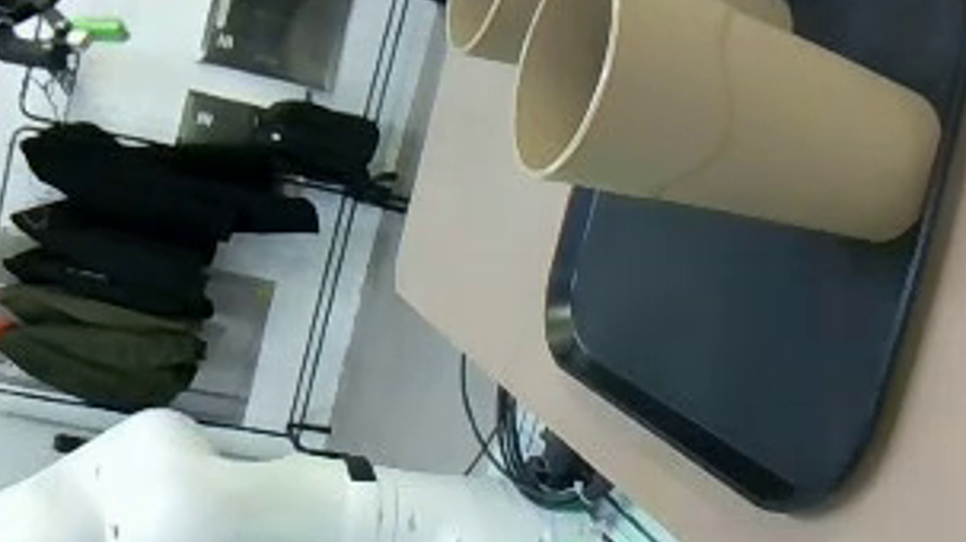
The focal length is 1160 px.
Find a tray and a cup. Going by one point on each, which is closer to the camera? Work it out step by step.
Tray: at (741, 336), depth ≈ 55.2 cm
Cup: at (661, 90), depth ≈ 38.1 cm
Compare the depths: 38.1 < 55.2
Closer: cup
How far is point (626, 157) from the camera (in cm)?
39.5
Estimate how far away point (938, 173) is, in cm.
41.9
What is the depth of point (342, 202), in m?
4.320
